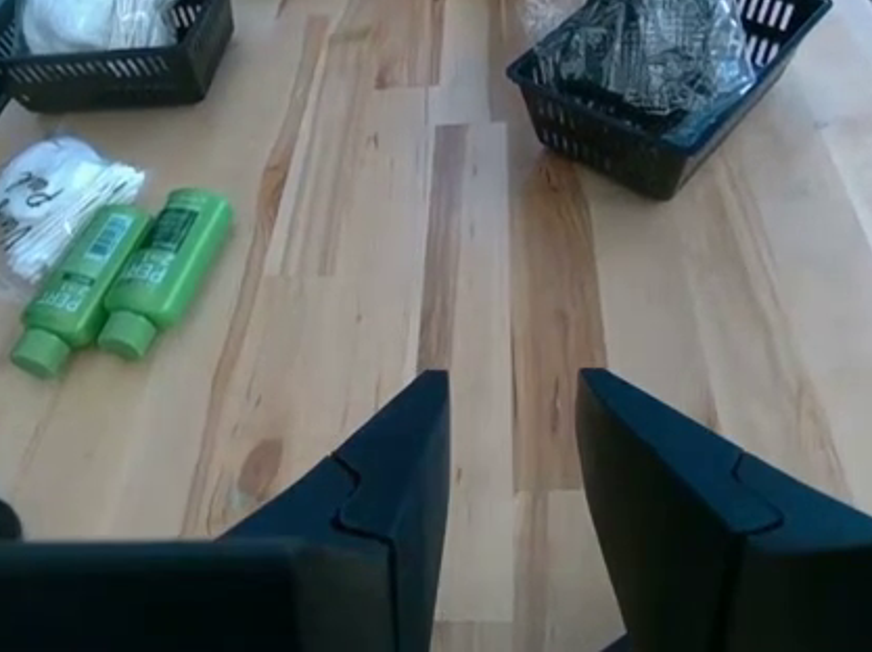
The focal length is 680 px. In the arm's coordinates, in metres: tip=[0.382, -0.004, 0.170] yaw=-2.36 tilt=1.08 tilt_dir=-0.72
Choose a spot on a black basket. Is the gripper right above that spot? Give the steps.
Black basket: at (132, 78)
Spot straight below the gripper: (547, 648)
Offset right in the image: about -0.239 m
Offset up in the image: about 0.324 m
Image right, in the arm's axes = (cos(yaw), sin(yaw)) = (cos(-2.36), sin(-2.36)) = (-0.710, -0.704)
Image up, in the arm's axes = (-sin(yaw), cos(yaw)) = (0.704, -0.710)
Move = offset right * image right + offset up * image up = -0.239 * (-0.710, -0.704) + 0.324 * (0.704, -0.710) = (0.398, -0.062) m
New position = tip + move = (0.382, -0.004) + (0.398, -0.062) = (0.780, -0.066) m
Length of the move = sqrt(0.398^2 + (-0.062)^2) = 0.403 m
Lined up (within 0.02 m)? 0.403 >= 0.02, so no
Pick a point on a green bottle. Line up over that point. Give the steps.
Green bottle: at (155, 287)
Spot straight below the gripper: (547, 648)
Offset right in the image: about -0.178 m
Offset up in the image: about 0.156 m
Image right, in the arm's axes = (cos(yaw), sin(yaw)) = (cos(-2.36), sin(-2.36)) = (-0.710, -0.704)
Image up, in the arm's axes = (-sin(yaw), cos(yaw)) = (0.704, -0.710)
Move = offset right * image right + offset up * image up = -0.178 * (-0.710, -0.704) + 0.156 * (0.704, -0.710) = (0.236, 0.015) m
New position = tip + move = (0.382, -0.004) + (0.236, 0.015) = (0.618, 0.011) m
Length of the move = sqrt(0.236^2 + 0.015^2) = 0.236 m
Lined up before moving (within 0.02 m)? 0.236 >= 0.02, so no
